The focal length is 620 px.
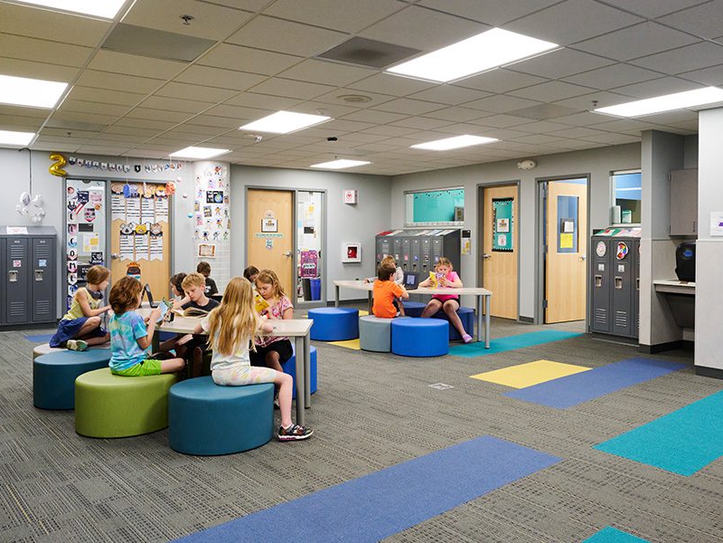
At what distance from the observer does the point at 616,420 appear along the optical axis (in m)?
4.55

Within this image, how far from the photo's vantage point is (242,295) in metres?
4.13

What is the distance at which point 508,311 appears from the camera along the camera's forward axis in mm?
10284

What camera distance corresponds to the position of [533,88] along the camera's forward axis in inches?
213

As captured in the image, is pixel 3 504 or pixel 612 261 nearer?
pixel 3 504

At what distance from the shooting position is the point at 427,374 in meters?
6.16

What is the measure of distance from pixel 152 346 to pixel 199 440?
248cm

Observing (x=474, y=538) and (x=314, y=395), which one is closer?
(x=474, y=538)

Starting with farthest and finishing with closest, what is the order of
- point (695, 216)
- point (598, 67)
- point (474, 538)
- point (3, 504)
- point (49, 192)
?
point (49, 192)
point (695, 216)
point (598, 67)
point (3, 504)
point (474, 538)

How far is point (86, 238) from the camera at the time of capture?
1007cm

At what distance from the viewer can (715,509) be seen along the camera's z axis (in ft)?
9.99

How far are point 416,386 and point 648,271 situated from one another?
11.4 ft

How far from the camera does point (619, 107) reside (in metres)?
6.12

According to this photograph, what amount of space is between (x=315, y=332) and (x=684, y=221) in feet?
15.9

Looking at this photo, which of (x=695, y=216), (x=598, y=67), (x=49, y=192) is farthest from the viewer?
(x=49, y=192)

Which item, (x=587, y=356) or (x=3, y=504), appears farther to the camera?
(x=587, y=356)

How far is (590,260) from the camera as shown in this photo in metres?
8.40

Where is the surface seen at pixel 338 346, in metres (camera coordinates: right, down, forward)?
(-0.28, 0.93, 7.78)

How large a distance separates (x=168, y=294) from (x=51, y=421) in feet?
20.1

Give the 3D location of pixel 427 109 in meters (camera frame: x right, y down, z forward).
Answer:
(0.69, -1.68, 6.36)

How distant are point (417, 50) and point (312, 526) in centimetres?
321

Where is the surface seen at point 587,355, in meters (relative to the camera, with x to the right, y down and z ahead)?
(2.67, 0.99, 7.12)

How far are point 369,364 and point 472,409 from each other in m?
1.95
